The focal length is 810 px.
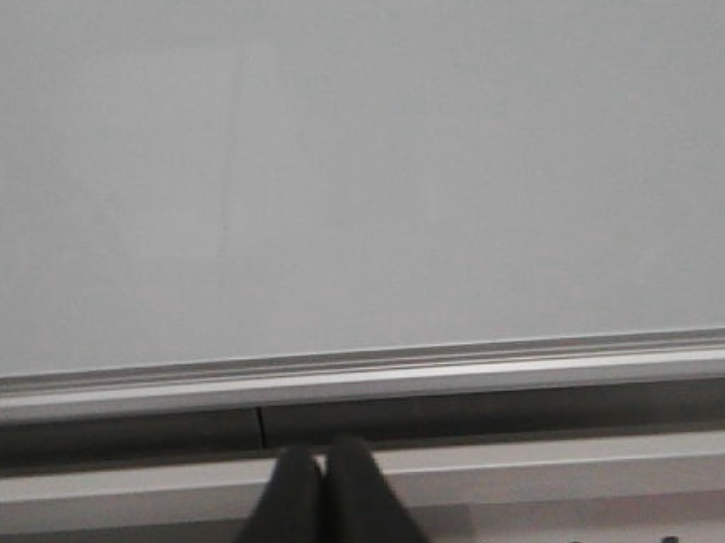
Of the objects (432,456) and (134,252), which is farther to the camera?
(432,456)

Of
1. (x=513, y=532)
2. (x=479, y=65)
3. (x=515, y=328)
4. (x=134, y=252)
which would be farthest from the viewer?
(x=513, y=532)

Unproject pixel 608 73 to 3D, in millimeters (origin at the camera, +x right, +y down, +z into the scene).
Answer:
(77, -62, 262)

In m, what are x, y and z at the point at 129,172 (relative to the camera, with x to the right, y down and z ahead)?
(-0.077, -0.033, 0.266)

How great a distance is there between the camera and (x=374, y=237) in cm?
28.0

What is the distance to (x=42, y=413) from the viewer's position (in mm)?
303

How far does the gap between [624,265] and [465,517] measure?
13.3 cm

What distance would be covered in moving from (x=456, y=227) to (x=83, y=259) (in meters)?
0.130

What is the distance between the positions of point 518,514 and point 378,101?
0.194 metres

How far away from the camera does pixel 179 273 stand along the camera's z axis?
283 mm

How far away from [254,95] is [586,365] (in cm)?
15.3

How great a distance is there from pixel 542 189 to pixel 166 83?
0.421ft

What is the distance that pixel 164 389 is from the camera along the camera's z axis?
0.984 feet

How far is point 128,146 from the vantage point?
10.31 inches

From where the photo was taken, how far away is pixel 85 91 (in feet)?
0.832

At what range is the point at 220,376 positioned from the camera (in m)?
0.299

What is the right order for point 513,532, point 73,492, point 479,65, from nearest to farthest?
point 479,65, point 73,492, point 513,532

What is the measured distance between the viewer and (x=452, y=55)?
10.10 inches

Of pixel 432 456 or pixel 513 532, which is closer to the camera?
pixel 432 456

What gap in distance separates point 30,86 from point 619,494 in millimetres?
277

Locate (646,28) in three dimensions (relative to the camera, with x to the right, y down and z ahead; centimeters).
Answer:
(8.7, -7.4, 25.6)

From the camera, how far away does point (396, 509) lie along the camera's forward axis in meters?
0.092

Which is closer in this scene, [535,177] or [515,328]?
[535,177]
